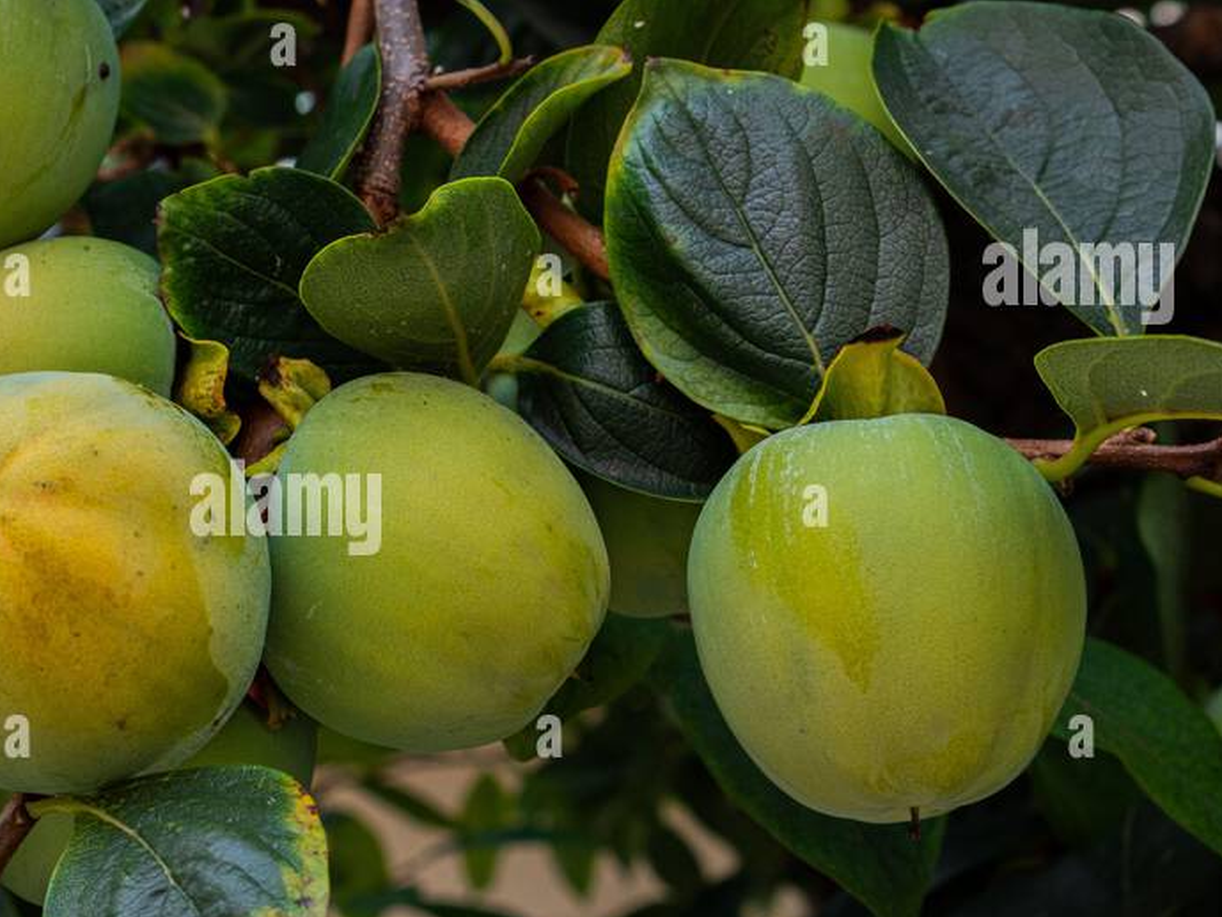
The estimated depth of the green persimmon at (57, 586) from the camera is 46.1cm.
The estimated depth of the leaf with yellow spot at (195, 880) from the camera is 46.6cm.
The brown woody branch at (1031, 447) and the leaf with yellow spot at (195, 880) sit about 17.1cm from each other.
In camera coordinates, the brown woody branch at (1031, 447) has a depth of 51.7cm.
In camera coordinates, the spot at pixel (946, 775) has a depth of 47.4cm.
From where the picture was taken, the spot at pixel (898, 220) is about 53.2cm away.
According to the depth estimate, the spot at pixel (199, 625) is 46.5cm from the camera.
